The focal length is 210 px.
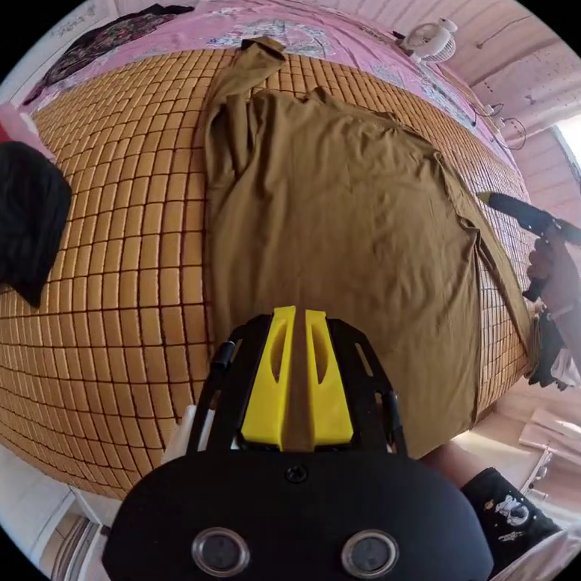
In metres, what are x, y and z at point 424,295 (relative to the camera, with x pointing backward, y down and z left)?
(-0.276, 0.004, -0.201)

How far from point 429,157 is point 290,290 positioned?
0.400m

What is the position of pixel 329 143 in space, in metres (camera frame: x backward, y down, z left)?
(-0.276, -0.226, -0.056)

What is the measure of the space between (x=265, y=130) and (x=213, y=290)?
0.770 ft

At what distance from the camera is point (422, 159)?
0.320 meters

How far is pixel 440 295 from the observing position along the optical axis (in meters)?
0.283

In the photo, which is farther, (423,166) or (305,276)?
(423,166)

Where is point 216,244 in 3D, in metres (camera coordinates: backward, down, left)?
(-0.220, -0.050, 0.081)

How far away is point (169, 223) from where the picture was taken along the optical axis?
212mm

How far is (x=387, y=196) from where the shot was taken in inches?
11.28

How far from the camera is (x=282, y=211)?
24.3 cm

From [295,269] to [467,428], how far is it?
0.479 m

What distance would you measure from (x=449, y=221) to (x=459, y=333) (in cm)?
20.9

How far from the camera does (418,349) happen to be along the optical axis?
0.264 meters

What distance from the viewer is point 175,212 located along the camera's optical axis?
8.47 inches

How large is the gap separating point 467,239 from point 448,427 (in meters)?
0.367

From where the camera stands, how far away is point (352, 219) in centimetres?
26.5

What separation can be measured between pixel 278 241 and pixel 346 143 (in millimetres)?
210

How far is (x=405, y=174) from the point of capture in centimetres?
30.5

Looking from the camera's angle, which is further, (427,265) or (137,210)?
(427,265)
